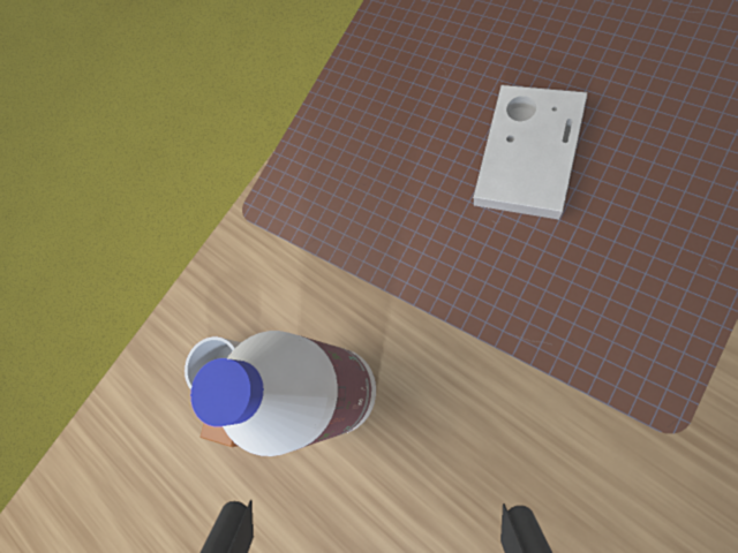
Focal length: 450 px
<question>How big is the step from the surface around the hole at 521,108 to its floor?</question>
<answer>1.6 cm</answer>
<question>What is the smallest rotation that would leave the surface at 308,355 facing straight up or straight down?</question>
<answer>59 deg</answer>
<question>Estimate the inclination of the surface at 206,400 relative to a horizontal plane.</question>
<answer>0 deg</answer>
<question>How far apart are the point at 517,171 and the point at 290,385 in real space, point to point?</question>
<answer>24.1 cm</answer>
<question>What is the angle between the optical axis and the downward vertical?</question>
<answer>20 deg</answer>
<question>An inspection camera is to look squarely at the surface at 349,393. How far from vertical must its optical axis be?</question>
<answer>90 deg</answer>
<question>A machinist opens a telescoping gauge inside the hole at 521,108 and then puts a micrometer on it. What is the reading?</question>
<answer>2.3 cm</answer>
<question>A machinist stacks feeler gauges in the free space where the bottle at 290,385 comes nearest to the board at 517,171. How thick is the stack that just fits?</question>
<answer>15.5 cm</answer>
